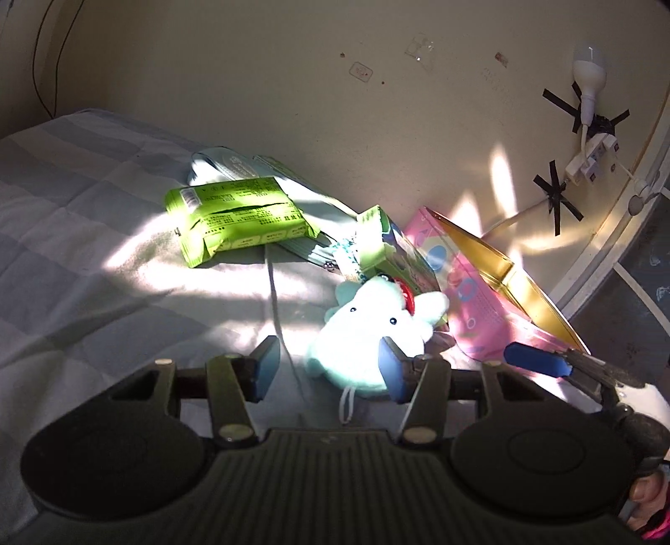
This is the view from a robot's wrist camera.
What's the z-distance of the bed at (84, 235) from the camera in millimetres? No need to be exact. Leave out the unit. 187
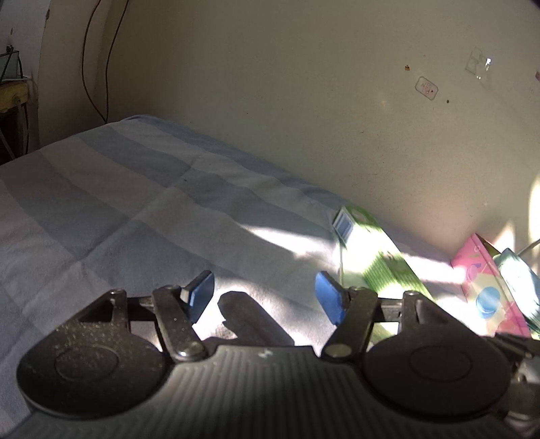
What's the z-distance of the cream wall at (304, 101) from the camera in millimetres? No need to be exact. Leave out the unit. 328
